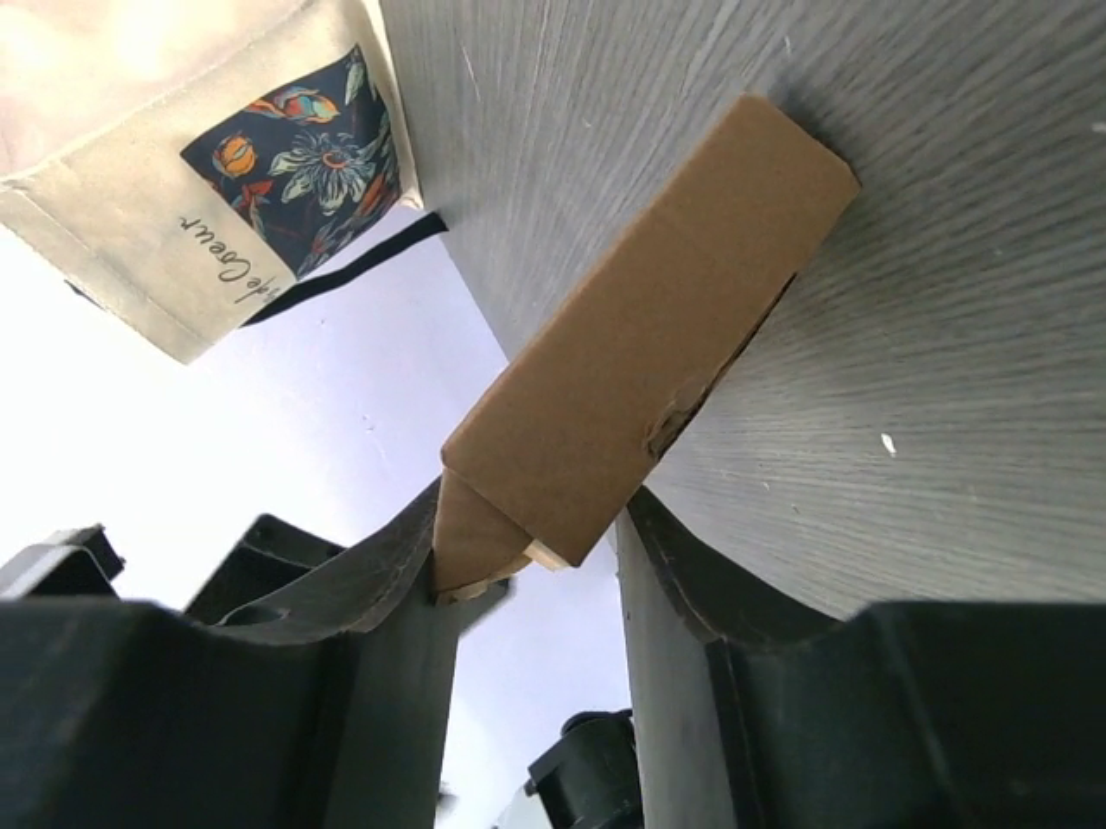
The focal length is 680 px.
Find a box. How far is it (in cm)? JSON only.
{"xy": [581, 415], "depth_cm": 11.3}
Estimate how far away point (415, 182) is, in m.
0.613
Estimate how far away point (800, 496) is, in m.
0.205
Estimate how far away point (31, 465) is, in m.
0.694
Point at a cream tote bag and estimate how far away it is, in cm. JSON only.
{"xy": [197, 147], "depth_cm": 41.9}
